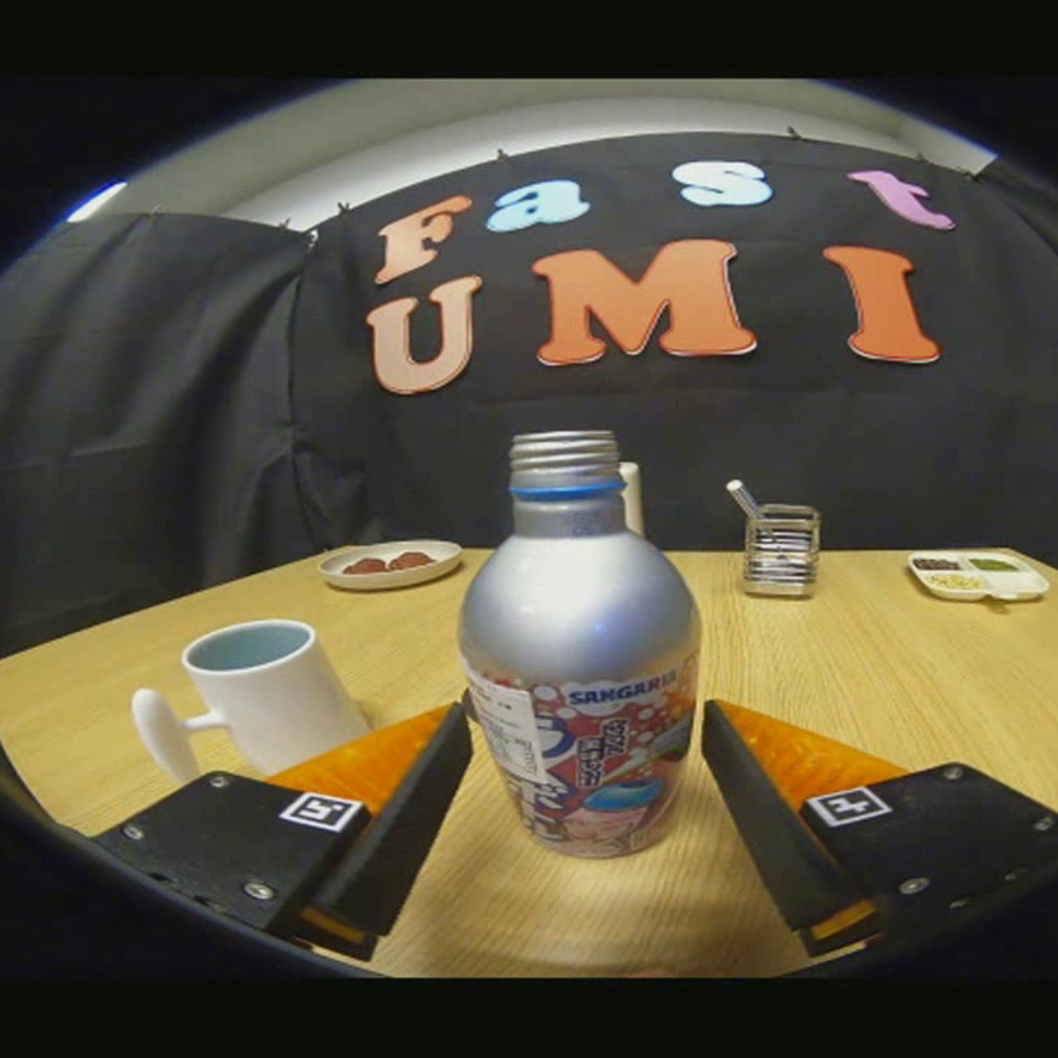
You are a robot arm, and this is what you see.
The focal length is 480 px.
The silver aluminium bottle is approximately 0.066m in width.
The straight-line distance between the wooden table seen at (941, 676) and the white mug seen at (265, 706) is 0.418m.
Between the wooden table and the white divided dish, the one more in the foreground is the wooden table.
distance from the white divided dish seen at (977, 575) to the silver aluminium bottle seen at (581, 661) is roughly 0.552m
